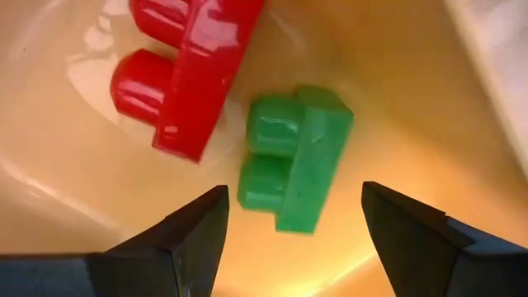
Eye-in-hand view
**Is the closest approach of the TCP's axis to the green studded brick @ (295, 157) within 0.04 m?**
Yes.

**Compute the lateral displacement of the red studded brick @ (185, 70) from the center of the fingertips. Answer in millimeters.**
left 36

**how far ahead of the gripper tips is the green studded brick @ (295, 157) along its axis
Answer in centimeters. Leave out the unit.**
0.7

